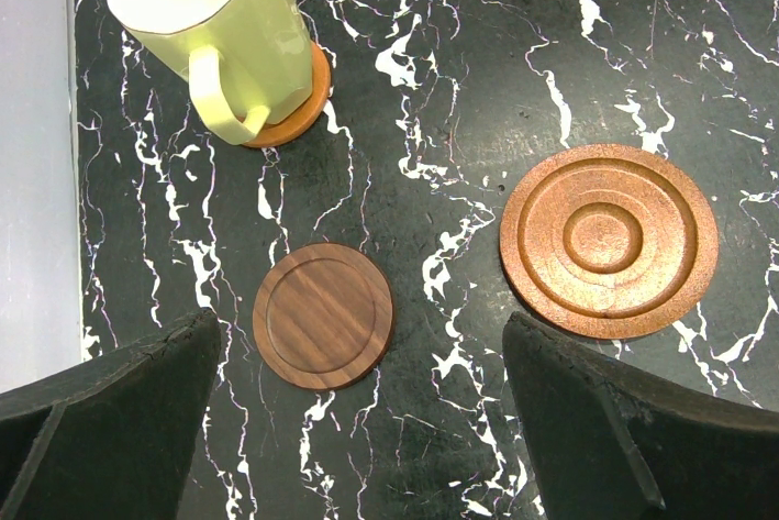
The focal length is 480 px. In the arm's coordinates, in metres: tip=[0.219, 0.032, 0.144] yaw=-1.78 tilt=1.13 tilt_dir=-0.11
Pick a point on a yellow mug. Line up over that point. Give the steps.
Yellow mug: at (229, 39)
Going straight down, the gripper lands at: (411, 346)
Offset right in the picture ~ -0.074 m
Offset up in the picture ~ 0.141 m
Picture right, in the arm's axes = (cos(yaw), sin(yaw)) = (cos(-1.78), sin(-1.78)) = (-0.208, -0.978)
Picture up, in the arm's axes = (-sin(yaw), cos(yaw)) = (0.978, -0.208)
Move = offset right * picture right + offset up * picture up = -0.074 * (-0.208, -0.978) + 0.141 * (0.978, -0.208) = (0.153, 0.043) m
Target = tip + move = (0.219, 0.032) + (0.153, 0.043) = (0.372, 0.075) m
Length of the move = sqrt(0.153**2 + 0.043**2) = 0.159 m
Already lined up (within 0.02 m)? 0.159 >= 0.02, so no
